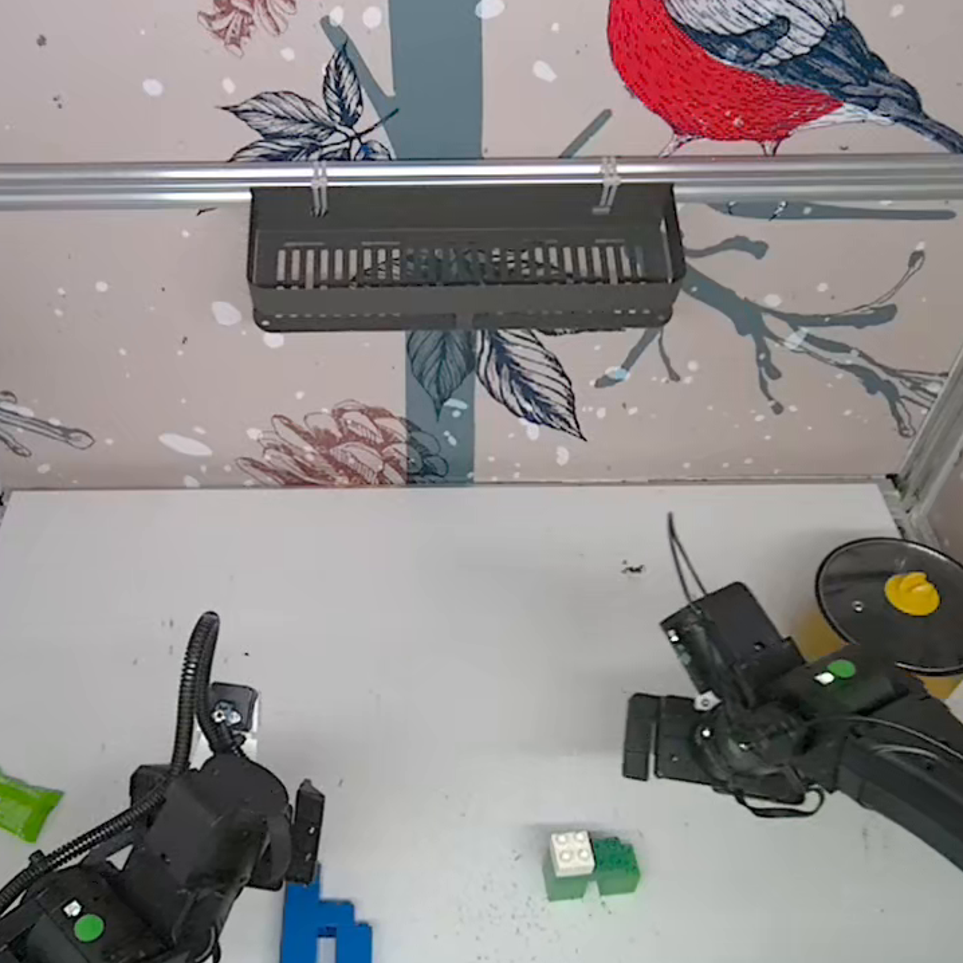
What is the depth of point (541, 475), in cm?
126.1
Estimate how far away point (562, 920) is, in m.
0.883
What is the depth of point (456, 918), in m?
0.887
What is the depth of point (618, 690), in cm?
104.4
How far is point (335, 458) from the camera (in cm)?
124.4
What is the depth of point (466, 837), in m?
0.942
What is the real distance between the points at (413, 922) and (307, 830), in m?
0.233
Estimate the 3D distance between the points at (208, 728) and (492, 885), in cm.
38.6
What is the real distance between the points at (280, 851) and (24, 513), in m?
0.802
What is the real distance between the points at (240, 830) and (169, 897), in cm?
5.5
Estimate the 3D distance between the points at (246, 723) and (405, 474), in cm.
64.9
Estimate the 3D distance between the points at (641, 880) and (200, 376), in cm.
73.4
